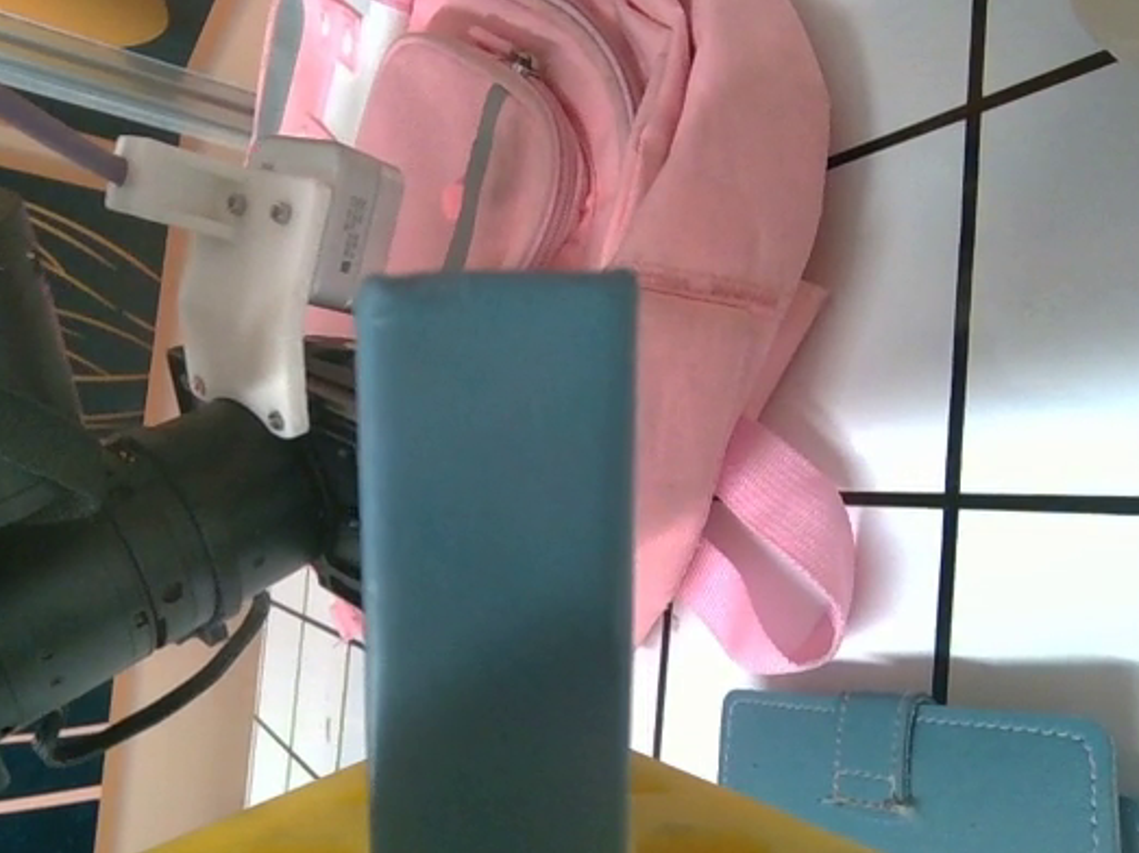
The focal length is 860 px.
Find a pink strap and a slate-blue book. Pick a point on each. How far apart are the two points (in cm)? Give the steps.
Pink strap: at (769, 564), depth ≈ 24.5 cm
Slate-blue book: at (497, 597), depth ≈ 4.9 cm
Difference in the image plane ≈ 8.5 cm
Depth difference = 24.5 − 4.9 = 19.6 cm
Straight-line distance = √(difference in the image plane² + depth difference²) = √(8.5² + 19.6²) = 21.4 cm
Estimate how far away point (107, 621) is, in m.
0.204
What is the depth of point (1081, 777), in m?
0.165
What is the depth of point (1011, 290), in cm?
20.3
